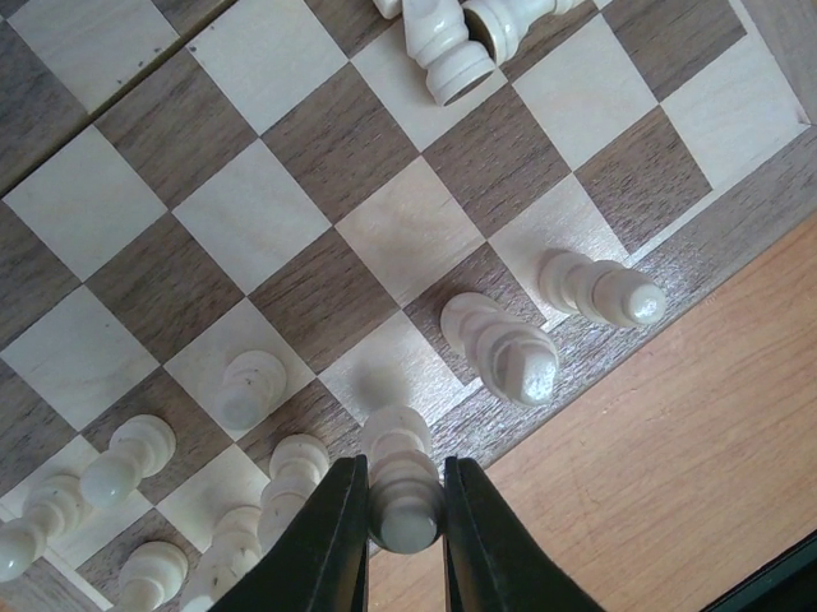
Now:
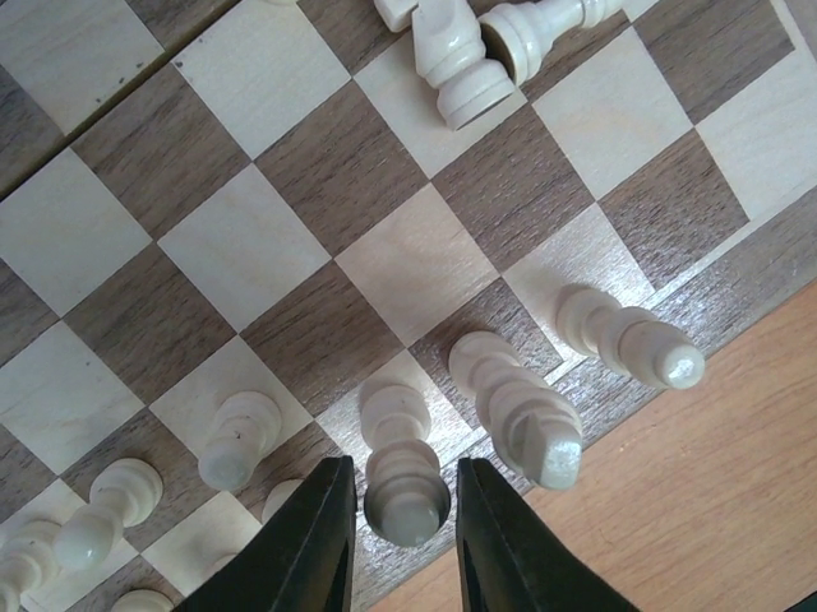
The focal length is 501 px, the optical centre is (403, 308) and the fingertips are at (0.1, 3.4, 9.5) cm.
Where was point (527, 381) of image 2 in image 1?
[510, 322]
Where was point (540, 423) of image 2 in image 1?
[520, 347]
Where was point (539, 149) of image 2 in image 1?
[519, 125]
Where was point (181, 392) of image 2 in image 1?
[194, 351]
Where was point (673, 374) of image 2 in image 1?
[640, 312]
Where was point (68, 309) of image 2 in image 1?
[89, 274]
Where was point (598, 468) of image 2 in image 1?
[583, 430]
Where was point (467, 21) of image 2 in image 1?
[452, 6]
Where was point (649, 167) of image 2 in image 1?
[619, 140]
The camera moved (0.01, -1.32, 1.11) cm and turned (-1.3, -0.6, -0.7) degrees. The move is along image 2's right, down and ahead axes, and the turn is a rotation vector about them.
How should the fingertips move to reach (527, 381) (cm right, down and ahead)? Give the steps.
In image 1: (510, 322)
Lens distortion: small
With the camera's turn undone = (510, 322) rotated by (1.3, 0.6, 0.7) degrees = (515, 312)
Shift in y = 312 − 381 = -69 px
Pixels from centre = 312 − 308 = 4 px
Depth = (focal length × move down − pixels from centre × move ahead) ÷ shift = (501 × (-1.32) − 4 × 1.11) ÷ (-69) = (-661.32 − 4.44) ÷ (-69) = -665.76 ÷ (-69) = 9.6 cm
Right of the camera = (x − centre x) × depth ÷ focal length = (527 − 403) × 9.6 ÷ 501 = 2.4 cm
Down from the camera = (y − centre y) × depth ÷ focal length = (381 − 308) × 9.6 ÷ 501 = 1.4 cm
Offset = (right, down, depth) − fingertips = (2.4, 1.4, 9.6) − (0.1, 3.4, 9.5) = (2.3, -2.0, 0.1) cm
Between the fingers? maybe
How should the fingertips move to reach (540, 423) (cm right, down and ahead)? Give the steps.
In image 1: (520, 347)
Lens distortion: small
With the camera's turn undone = (520, 347) rotated by (1.3, 0.6, 0.7) degrees = (525, 337)
Shift in y = 337 − 423 = -86 px
Pixels from centre = 337 − 308 = 29 px
Depth = (focal length × move down − pixels from centre × move ahead) ÷ shift = (501 × (-1.32) − 29 × 1.11) ÷ (-86) = (-661.32 − 32.19) ÷ (-86) = -693.51 ÷ (-86) = 8.1 cm
Right of the camera = (x − centre x) × depth ÷ focal length = (540 − 403) × 8.1 ÷ 501 = 2.2 cm
Down from the camera = (y − centre y) × depth ÷ focal length = (423 − 308) × 8.1 ÷ 501 = 1.9 cm
Offset = (right, down, depth) − fingertips = (2.2, 1.9, 8.1) − (0.1, 3.4, 9.5) = (2.1, -1.5, -1.4) cm
Between the fingers? no
